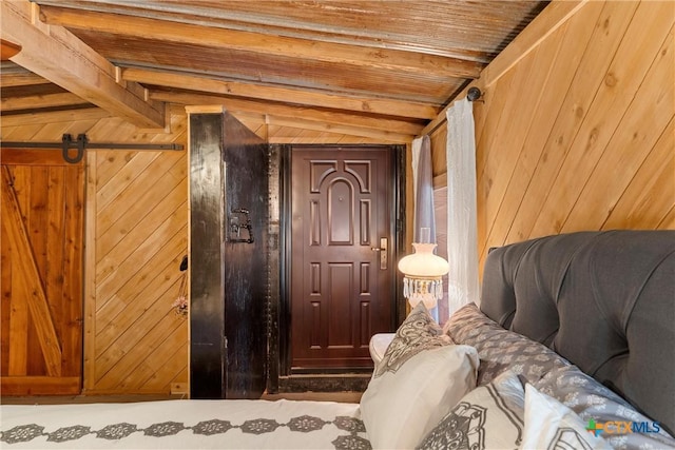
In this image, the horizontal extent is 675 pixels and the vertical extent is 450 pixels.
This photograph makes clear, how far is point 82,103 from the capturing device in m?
3.03

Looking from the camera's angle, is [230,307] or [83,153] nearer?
[230,307]

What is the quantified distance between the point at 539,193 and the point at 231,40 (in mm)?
1536

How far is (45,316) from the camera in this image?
306 cm

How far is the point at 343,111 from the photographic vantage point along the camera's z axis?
2.96 m

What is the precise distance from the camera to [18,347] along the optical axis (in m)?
3.05

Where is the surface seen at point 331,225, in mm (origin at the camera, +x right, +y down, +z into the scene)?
(-52, 0, 3393)

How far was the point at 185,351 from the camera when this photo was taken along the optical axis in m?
3.21

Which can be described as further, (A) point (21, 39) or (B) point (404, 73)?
(B) point (404, 73)

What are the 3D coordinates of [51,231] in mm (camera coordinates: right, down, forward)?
(-2354, 52, 3082)

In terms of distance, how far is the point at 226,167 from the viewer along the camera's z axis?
7.11ft

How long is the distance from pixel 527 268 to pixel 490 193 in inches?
32.2

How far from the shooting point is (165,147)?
3.21 m

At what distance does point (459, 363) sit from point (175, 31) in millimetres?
1870

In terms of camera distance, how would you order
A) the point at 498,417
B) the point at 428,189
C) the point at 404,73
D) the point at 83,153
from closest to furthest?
the point at 498,417, the point at 404,73, the point at 428,189, the point at 83,153

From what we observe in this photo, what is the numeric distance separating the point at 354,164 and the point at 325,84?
40.9 inches

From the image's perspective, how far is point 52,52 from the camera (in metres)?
1.80

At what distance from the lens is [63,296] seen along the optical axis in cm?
310

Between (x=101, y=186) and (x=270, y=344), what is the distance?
1.99m

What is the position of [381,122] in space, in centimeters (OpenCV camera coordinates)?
(35, -82, 302)

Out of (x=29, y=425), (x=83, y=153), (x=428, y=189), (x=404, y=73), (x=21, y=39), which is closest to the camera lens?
(x=29, y=425)

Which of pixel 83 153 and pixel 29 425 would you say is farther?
pixel 83 153

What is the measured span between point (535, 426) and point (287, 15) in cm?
171
